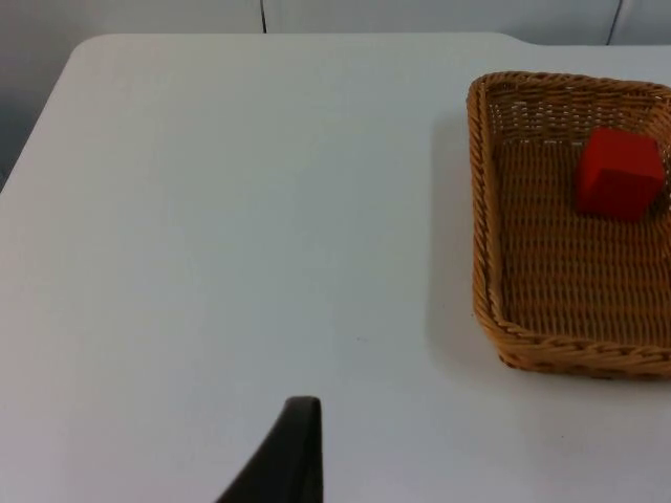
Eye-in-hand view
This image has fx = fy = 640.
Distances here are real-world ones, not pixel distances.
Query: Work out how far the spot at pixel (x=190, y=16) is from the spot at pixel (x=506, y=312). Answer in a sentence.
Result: distance from the spot at pixel (x=190, y=16) to the spot at pixel (x=506, y=312) is roughly 19.7 inches
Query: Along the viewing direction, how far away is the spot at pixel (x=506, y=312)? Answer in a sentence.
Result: Looking through the camera, the spot at pixel (x=506, y=312) is about 18.6 inches away.
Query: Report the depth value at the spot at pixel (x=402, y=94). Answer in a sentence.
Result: From the look of it, the spot at pixel (x=402, y=94) is 26.4 inches from the camera.
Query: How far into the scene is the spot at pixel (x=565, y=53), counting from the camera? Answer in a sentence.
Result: The camera sees the spot at pixel (x=565, y=53) at a depth of 28.4 inches.
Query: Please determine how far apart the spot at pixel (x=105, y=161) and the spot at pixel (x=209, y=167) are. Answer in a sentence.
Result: The Euclidean distance from the spot at pixel (x=105, y=161) to the spot at pixel (x=209, y=167) measures 3.8 inches.
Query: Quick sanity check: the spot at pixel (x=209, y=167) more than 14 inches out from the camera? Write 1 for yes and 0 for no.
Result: 1
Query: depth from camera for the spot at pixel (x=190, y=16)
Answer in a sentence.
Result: The distance between the lens and the spot at pixel (x=190, y=16) is 28.8 inches.
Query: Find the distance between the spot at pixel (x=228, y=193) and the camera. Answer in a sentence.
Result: Looking through the camera, the spot at pixel (x=228, y=193) is about 22.4 inches away.
